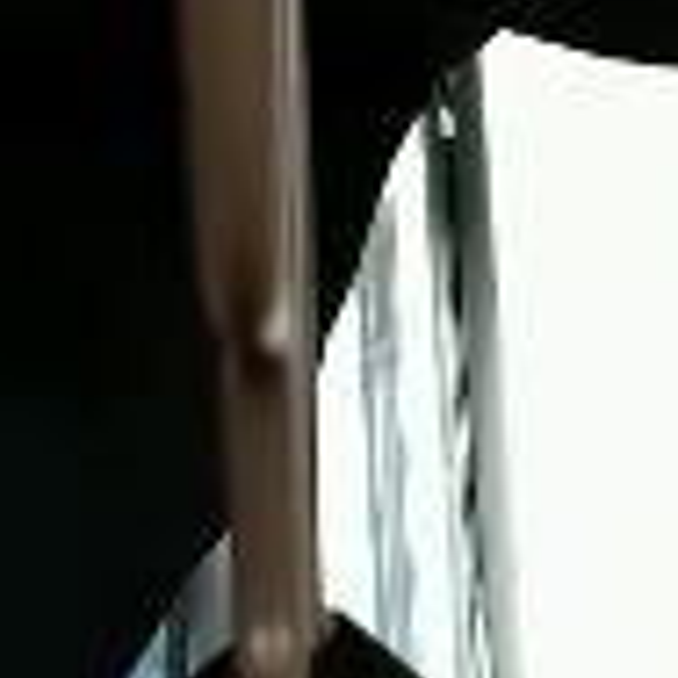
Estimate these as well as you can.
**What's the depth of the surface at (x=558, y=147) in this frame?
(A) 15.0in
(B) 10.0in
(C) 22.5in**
(A)

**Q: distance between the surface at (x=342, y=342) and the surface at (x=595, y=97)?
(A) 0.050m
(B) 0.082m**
(B)

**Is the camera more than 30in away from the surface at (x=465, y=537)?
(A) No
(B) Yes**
(A)

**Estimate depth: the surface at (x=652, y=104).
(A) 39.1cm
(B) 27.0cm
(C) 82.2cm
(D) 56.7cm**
(A)

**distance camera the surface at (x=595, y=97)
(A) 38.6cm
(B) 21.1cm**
(A)

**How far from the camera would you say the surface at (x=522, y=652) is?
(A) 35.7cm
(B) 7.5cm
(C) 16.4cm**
(A)

